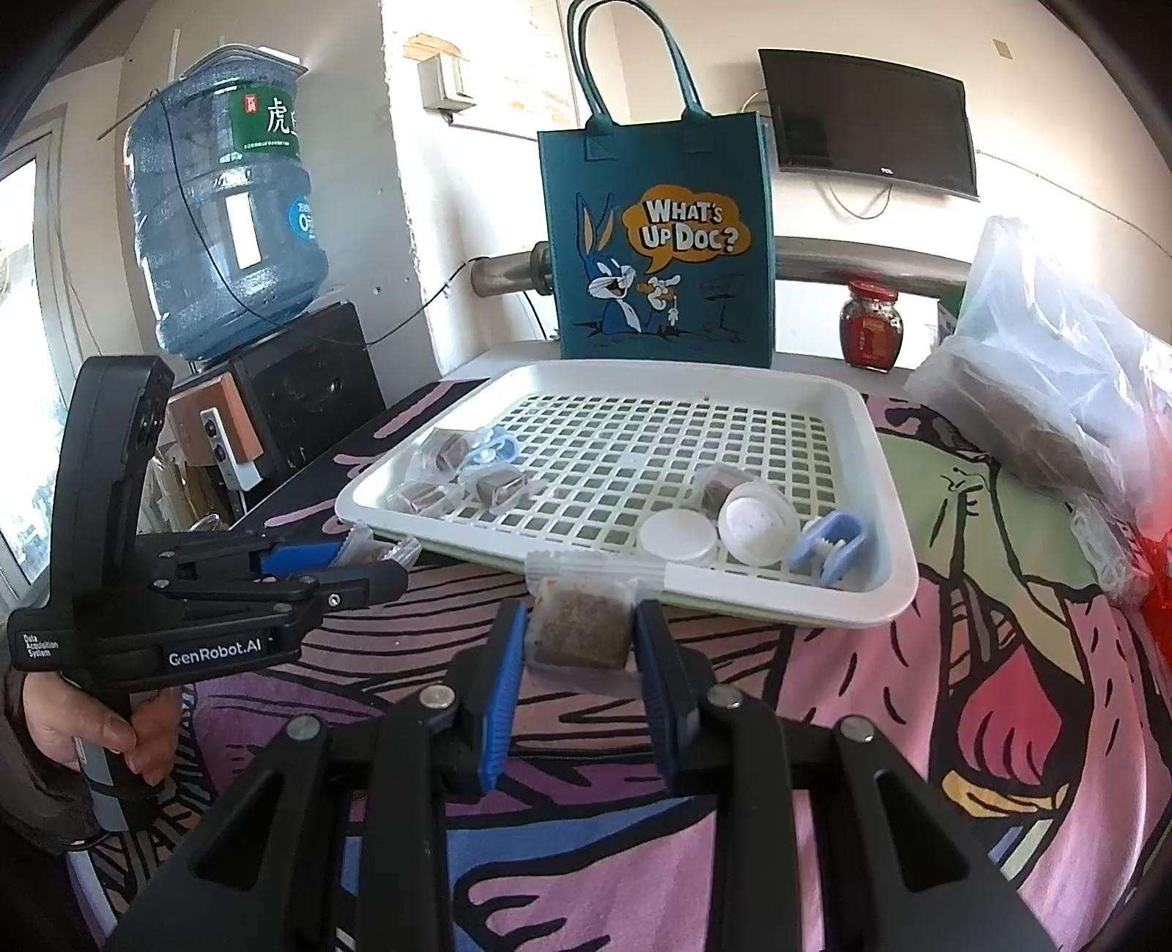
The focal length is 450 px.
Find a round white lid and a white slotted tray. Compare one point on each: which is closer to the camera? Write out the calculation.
Round white lid: pixel (673, 533), depth ≈ 21.1 cm
White slotted tray: pixel (616, 438), depth ≈ 32.7 cm
Compare the depths: 21.1 < 32.7
Answer: round white lid
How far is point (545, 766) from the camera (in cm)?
14.4
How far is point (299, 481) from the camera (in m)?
0.361
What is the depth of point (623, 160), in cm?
40.0
